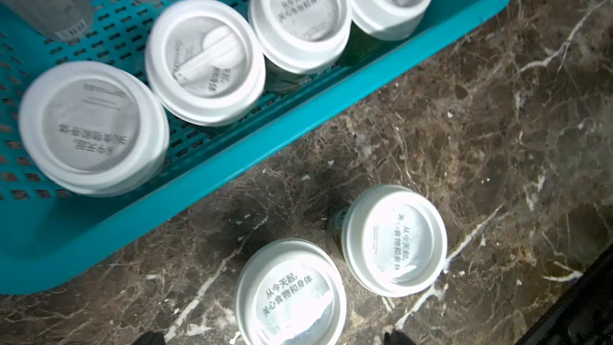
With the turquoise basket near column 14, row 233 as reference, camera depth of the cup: farther.
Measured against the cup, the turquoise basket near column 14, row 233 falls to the left in the image.
